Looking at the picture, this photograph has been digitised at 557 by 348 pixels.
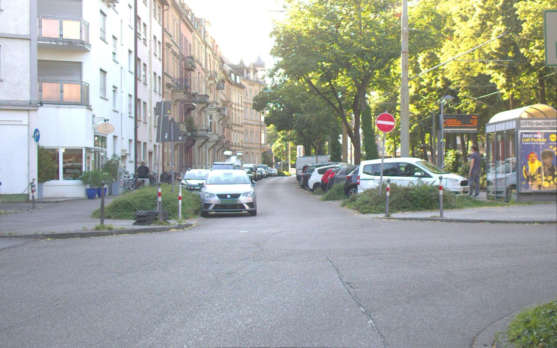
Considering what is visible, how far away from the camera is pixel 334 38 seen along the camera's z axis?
51.2 meters

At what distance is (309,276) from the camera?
12.5 meters

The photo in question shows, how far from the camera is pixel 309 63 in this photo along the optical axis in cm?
4959

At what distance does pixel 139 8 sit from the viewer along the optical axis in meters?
62.6

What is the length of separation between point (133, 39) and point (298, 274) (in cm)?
4857

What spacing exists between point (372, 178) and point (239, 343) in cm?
2888

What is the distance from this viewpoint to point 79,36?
155 feet

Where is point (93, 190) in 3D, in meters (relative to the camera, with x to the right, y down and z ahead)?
(-8.46, 0.90, 45.98)

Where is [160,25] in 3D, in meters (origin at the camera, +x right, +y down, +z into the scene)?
(-8.59, -10.66, 73.51)

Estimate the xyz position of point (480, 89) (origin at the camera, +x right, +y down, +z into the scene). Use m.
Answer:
(15.07, -5.95, 73.49)

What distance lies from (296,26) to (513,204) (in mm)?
24511

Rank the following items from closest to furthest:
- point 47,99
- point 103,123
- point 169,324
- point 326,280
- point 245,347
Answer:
point 245,347 → point 169,324 → point 326,280 → point 47,99 → point 103,123

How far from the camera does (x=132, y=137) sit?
2341 inches

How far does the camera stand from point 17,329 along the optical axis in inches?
350

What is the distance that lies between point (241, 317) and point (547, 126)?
22.1m

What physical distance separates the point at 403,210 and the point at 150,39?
137 feet

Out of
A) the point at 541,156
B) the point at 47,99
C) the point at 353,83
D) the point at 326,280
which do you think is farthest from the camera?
the point at 353,83

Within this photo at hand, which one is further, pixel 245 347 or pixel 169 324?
pixel 169 324

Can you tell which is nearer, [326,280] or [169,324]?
[169,324]

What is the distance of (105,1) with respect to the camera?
4892 centimetres

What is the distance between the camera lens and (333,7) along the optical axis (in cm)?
5135

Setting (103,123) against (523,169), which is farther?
(103,123)

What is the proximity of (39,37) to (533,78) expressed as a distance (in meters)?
34.3
